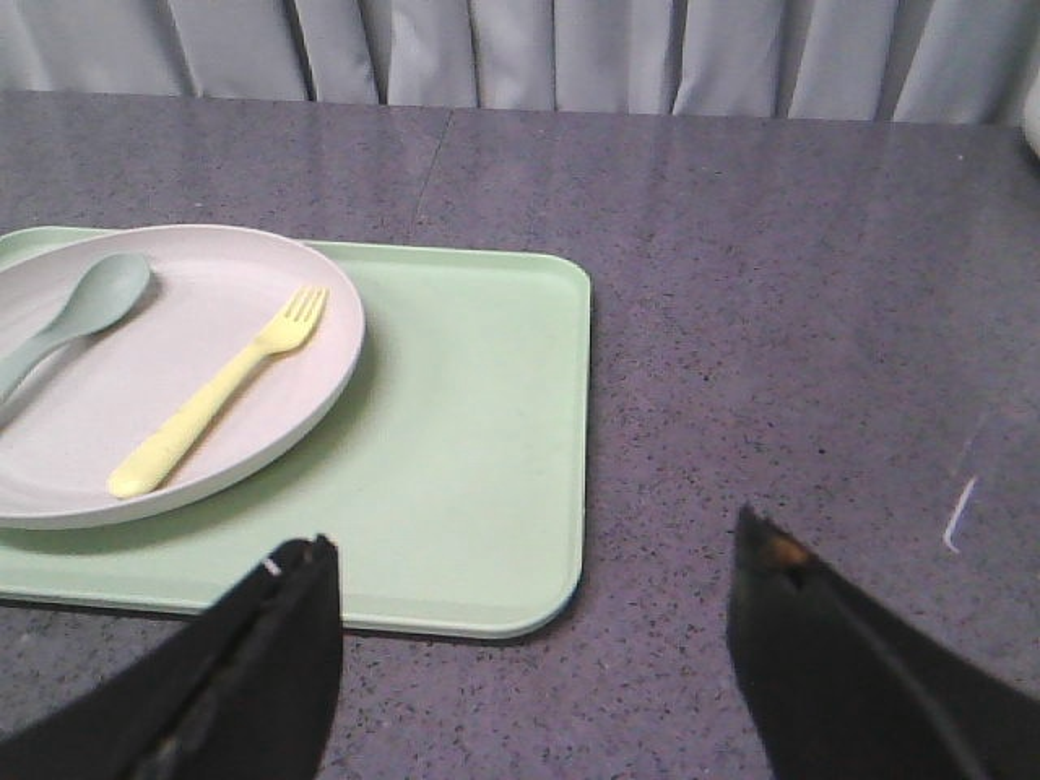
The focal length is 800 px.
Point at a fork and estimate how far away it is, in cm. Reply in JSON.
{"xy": [156, 455], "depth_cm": 36.1}
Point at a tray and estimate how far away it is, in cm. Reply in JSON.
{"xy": [442, 470], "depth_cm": 37.0}
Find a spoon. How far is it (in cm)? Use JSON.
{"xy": [114, 283], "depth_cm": 45.2}
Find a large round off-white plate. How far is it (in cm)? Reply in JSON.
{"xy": [88, 405], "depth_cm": 39.9}
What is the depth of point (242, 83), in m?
0.718
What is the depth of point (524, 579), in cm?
32.4
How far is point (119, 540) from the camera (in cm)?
33.8
